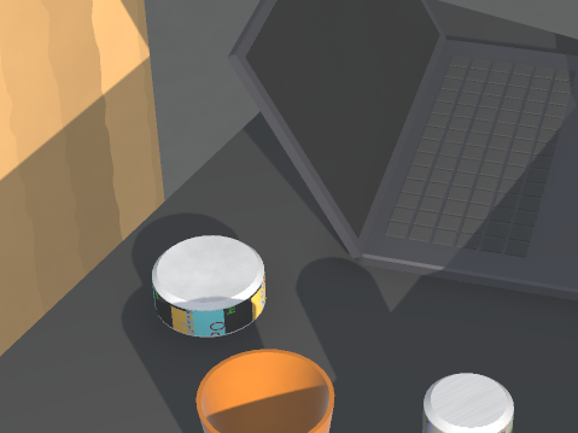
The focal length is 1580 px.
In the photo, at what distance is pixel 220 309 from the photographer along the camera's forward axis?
1.16 metres

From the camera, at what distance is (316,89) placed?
4.055 feet

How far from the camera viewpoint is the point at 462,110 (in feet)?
4.52

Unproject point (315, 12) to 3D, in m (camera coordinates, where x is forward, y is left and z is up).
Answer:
(1.265, -0.021, 0.163)

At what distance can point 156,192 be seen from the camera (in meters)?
1.94

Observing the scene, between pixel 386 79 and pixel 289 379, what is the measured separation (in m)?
0.39

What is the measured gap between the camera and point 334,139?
1241 millimetres

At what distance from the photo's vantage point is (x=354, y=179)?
125.2 centimetres

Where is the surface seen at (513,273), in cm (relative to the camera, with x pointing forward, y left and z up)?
(121.1, -17.1, -4.3)

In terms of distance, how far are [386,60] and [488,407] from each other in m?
0.48

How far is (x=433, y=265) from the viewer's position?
1221 mm

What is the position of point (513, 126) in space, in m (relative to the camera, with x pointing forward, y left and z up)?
(1.357, -0.192, 0.077)

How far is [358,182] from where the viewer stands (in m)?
1.26

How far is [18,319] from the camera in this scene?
1.77 metres
